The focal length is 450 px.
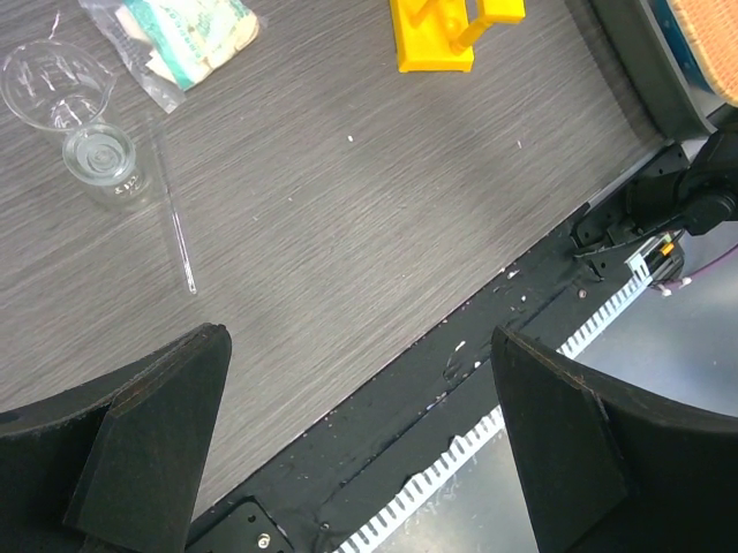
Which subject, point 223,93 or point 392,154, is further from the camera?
point 392,154

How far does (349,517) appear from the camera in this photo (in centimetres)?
40.0

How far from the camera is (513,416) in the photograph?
12.8 cm

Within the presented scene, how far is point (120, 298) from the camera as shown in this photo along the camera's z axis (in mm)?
347

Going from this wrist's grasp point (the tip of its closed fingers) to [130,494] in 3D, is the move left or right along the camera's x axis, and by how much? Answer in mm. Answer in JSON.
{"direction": "left", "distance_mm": 43}

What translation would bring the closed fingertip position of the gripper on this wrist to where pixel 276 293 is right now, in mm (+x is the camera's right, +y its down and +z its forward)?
(-77, -6, 237)

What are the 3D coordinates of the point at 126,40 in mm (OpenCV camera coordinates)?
(-182, -178, 334)

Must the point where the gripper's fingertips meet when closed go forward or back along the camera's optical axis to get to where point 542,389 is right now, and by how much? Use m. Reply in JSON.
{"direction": "back", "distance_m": 0.042}

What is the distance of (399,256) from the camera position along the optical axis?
16.74 inches

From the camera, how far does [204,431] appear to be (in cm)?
12.6

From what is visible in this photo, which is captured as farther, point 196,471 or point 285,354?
point 285,354

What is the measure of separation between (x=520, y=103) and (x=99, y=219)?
415mm

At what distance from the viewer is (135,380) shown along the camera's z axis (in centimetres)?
9.3

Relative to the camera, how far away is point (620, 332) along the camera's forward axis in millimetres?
514

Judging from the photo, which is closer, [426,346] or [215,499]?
[215,499]

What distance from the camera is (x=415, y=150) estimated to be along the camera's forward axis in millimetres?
434

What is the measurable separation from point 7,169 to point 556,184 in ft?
1.622

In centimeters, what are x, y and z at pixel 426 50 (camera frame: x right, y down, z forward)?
(5.3, -21.5, 42.3)

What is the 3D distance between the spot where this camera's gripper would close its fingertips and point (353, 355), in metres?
0.264

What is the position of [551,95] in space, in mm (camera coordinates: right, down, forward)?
(199, -201, 491)

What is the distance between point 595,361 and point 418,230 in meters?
0.256

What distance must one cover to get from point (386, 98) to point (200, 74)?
166 mm

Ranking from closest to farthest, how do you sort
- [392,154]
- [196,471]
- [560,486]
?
[560,486]
[196,471]
[392,154]

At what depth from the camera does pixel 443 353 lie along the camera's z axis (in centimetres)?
43.8

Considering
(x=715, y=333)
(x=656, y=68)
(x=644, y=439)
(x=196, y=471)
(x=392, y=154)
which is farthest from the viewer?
(x=715, y=333)

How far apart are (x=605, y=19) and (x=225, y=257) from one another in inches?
19.25

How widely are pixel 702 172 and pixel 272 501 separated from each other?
0.480 meters
